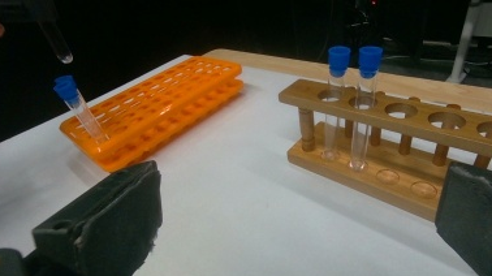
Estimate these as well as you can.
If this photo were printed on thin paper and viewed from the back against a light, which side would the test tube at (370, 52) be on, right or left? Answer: Left
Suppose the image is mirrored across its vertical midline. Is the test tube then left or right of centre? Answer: Left
